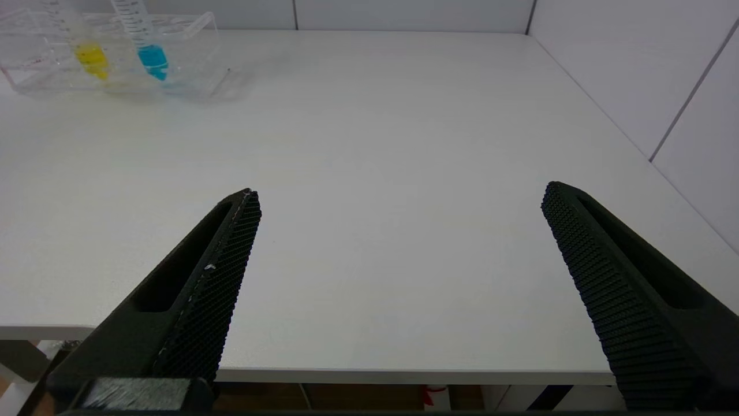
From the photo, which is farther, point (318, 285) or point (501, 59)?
point (501, 59)

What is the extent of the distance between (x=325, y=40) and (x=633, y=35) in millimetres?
448

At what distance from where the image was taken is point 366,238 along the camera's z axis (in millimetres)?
316

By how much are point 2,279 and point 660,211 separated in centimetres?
54.4

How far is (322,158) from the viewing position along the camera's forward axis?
0.398 meters

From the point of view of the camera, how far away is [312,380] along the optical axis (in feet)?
0.800

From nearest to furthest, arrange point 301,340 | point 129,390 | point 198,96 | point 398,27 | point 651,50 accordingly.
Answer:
point 129,390, point 301,340, point 651,50, point 198,96, point 398,27

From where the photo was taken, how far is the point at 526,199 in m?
0.351

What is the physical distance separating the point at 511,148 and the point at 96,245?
0.407m

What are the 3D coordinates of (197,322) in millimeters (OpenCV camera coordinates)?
(-37, 23, 79)

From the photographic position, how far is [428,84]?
524mm

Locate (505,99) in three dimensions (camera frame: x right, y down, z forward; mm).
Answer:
(176, -150, 496)

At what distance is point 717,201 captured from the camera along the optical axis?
0.314 m

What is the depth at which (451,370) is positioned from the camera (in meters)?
0.237

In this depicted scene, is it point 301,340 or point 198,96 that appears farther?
point 198,96

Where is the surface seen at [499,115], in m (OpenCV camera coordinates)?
(0.157, -0.121, 0.465)

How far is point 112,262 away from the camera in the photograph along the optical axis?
0.298m

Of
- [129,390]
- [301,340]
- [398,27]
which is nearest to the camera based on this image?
[129,390]

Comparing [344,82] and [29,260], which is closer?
[29,260]

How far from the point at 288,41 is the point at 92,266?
0.490 metres

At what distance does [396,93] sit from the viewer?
503mm

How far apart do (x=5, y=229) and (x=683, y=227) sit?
22.88 inches

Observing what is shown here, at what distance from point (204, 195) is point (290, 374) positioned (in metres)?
0.197
